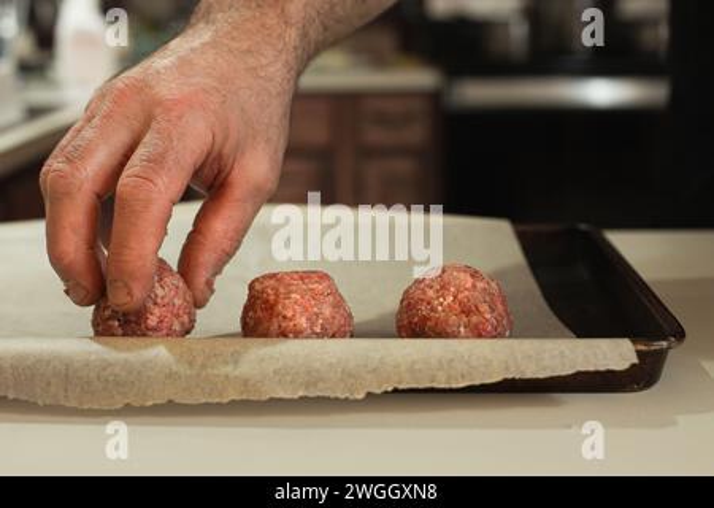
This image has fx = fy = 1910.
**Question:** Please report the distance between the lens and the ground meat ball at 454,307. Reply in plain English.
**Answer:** It's 30.5 inches away.

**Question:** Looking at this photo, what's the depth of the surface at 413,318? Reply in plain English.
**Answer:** It's 30.8 inches away.

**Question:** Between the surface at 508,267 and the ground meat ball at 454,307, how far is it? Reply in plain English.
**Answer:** It comes to 6.2 inches.

